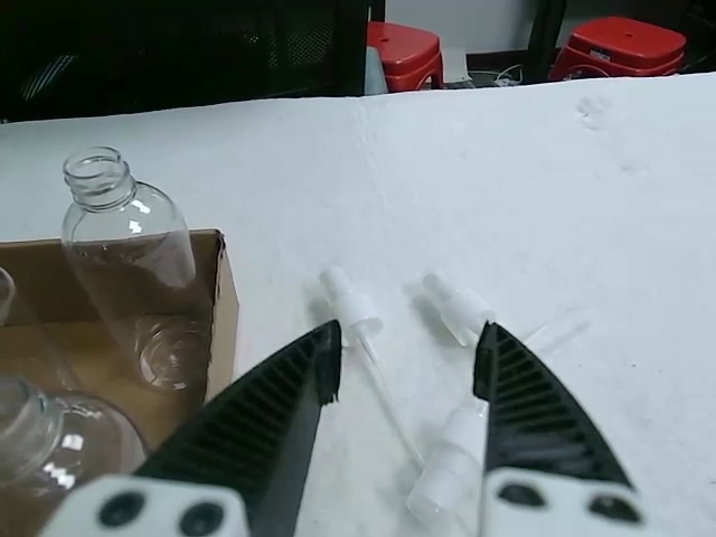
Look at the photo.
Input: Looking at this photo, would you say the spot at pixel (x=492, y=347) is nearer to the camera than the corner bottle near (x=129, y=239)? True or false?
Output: True.
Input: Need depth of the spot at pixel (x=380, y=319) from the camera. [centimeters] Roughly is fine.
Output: Roughly 26 centimeters.
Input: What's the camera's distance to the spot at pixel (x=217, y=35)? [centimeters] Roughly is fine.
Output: Roughly 57 centimeters.
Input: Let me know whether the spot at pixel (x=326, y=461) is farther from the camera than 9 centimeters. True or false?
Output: True.
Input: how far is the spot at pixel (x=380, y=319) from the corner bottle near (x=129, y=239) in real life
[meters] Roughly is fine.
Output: Roughly 0.12 meters.
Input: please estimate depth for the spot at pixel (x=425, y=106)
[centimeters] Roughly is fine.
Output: Roughly 45 centimeters.
